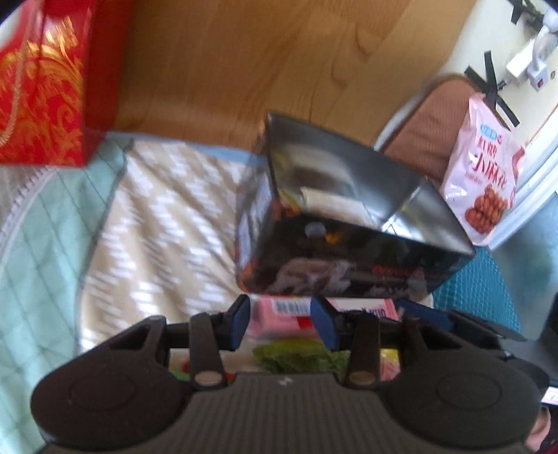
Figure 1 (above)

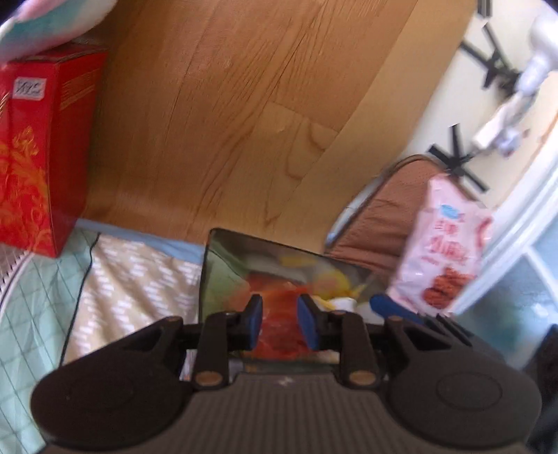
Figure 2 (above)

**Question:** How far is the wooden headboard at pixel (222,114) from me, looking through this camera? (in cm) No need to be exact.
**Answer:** 24 cm

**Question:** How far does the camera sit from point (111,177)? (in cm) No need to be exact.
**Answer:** 26 cm

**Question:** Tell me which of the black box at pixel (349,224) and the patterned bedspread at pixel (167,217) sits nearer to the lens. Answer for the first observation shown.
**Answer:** the black box

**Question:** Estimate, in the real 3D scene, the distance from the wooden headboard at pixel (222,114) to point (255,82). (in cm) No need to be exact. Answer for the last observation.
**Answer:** 5 cm

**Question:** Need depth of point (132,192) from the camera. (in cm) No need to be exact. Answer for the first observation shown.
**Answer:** 19 cm

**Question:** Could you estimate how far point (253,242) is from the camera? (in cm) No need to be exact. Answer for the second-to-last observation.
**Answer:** 16 cm

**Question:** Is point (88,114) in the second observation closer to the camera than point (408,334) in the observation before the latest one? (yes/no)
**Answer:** no

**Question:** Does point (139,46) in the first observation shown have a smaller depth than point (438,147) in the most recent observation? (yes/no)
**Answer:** yes

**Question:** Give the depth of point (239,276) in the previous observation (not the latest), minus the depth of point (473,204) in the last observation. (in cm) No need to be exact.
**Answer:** -19 cm

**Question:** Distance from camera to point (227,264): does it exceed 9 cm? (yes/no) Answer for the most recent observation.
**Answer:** yes

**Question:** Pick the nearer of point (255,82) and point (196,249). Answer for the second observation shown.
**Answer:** point (255,82)

